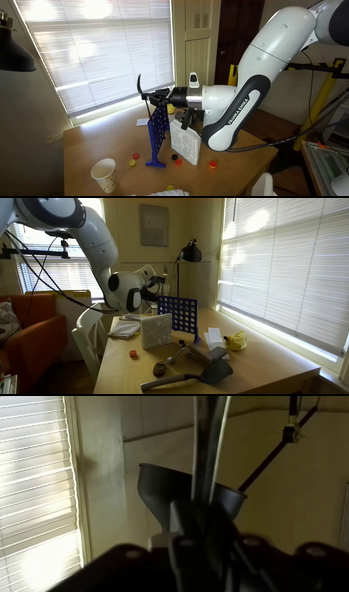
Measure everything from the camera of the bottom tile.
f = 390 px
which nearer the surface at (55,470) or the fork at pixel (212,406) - the fork at pixel (212,406)
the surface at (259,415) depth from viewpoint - 1286 mm
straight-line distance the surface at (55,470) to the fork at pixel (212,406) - 712 mm
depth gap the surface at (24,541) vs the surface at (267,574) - 666 mm
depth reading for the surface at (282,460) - 1295 mm
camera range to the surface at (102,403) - 824 mm
